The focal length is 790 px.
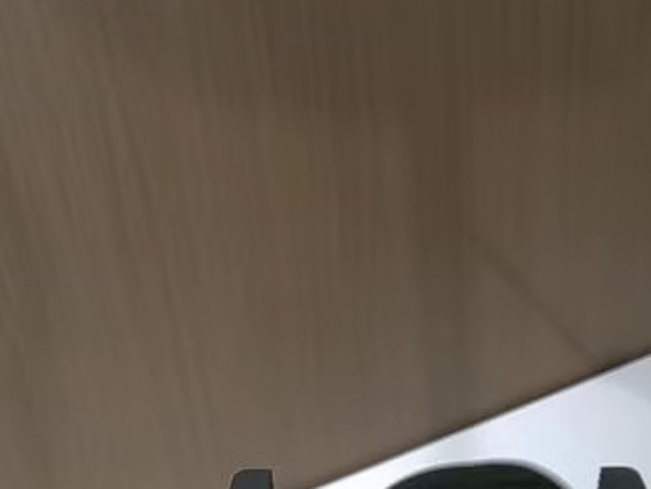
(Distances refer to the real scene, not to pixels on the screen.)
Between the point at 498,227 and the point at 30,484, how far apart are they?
10.70 inches

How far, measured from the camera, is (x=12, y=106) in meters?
0.331

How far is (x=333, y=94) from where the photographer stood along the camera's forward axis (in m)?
0.376

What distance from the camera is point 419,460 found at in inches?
17.01

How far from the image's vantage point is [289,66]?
1.197 ft

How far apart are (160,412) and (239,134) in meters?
0.142

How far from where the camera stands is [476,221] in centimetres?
42.6

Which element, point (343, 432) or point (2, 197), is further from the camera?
point (343, 432)

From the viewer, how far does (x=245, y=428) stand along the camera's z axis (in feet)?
1.356

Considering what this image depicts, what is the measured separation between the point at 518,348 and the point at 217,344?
7.29 inches

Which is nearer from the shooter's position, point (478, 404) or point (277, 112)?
point (277, 112)

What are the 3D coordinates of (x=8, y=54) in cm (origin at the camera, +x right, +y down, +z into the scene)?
(-12.1, -7.3, 32.6)

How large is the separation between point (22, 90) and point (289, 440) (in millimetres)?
217

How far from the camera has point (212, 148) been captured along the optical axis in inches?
14.30

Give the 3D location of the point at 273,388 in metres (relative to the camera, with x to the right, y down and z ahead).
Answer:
(-0.026, 0.076, 0.412)

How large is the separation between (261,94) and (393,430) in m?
0.206

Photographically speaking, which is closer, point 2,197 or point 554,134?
point 2,197

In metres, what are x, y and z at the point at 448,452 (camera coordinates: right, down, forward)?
(0.070, 0.117, 0.429)

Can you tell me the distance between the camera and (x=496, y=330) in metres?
0.455

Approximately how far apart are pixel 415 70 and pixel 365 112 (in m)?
0.032

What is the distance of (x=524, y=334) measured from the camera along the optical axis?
1.523 ft
